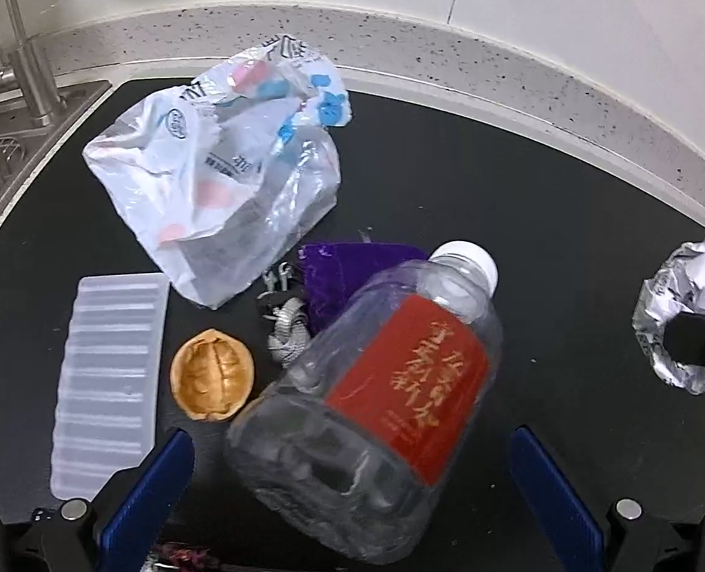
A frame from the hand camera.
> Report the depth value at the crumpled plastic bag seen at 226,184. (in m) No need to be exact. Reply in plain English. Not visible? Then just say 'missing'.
The camera sees the crumpled plastic bag seen at 226,184 at a depth of 0.16 metres.
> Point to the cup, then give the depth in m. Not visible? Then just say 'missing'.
missing
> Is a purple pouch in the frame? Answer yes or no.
Yes.
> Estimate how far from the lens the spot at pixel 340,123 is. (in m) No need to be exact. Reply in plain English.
The spot at pixel 340,123 has a depth from the camera of 0.17 metres.
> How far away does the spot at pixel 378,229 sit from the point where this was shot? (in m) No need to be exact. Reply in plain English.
The distance from the camera to the spot at pixel 378,229 is 0.21 metres.
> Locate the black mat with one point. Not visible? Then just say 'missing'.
534,221
